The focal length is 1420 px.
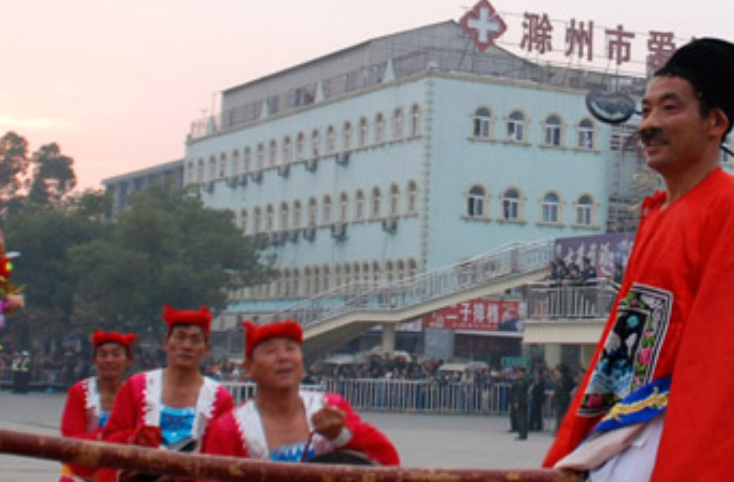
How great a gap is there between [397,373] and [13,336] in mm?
27261

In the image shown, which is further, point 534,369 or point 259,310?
point 259,310

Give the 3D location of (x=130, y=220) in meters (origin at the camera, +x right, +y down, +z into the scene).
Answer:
(-8.31, -0.70, 50.52)

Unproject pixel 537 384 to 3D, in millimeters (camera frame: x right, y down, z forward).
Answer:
(3853, 3242, 31896)

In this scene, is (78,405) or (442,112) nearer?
(78,405)

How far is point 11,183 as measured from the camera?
72.5m

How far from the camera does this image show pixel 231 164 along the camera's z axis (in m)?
66.9

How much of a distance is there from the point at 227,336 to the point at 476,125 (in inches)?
600

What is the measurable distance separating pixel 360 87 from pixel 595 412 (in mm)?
52710

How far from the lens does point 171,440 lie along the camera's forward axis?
6709mm

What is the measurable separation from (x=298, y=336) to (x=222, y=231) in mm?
47122

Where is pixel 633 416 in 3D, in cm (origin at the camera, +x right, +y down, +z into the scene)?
(66, 43, 345)

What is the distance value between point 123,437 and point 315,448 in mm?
2052

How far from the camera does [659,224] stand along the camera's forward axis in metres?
3.64

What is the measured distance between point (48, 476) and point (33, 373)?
3387 centimetres

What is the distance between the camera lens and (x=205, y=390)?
688 centimetres

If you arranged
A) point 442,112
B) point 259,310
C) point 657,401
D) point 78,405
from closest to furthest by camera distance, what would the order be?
1. point 657,401
2. point 78,405
3. point 442,112
4. point 259,310

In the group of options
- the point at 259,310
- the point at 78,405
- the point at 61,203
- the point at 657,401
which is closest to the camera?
the point at 657,401

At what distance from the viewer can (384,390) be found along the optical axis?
40152 millimetres

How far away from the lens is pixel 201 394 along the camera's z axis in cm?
688

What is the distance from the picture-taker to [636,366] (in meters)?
3.52

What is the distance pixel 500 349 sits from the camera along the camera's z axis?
49.4 m

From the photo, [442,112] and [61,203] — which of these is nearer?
[442,112]
